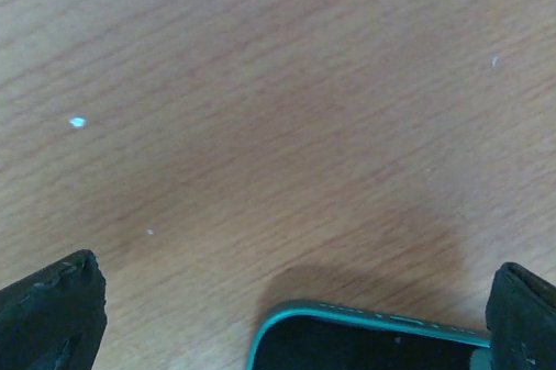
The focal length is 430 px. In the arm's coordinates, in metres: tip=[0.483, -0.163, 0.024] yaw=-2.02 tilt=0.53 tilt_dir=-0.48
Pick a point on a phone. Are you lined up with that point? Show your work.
Phone: pixel (311, 346)
Going straight down, the gripper lands at: (299, 260)
Gap right in the image ≈ 0.003 m
Gap up in the image ≈ -0.017 m
Image right, in the arm's axes = (cos(yaw), sin(yaw)) = (cos(-2.02), sin(-2.02)) = (-0.434, -0.901)
Image up, in the arm's axes = (-sin(yaw), cos(yaw)) = (0.901, -0.434)
Move = gap right · image right + gap up · image up = 0.003 · (-0.434, -0.901) + (-0.017) · (0.901, -0.434) = (-0.017, 0.005) m
Target = tip + move = (0.483, -0.163) + (-0.017, 0.005) = (0.466, -0.158) m
Distance to move = √((-0.017)² + 0.005²) = 0.018 m
Lined up (within 0.02 m)? 0.018 < 0.02, so yes
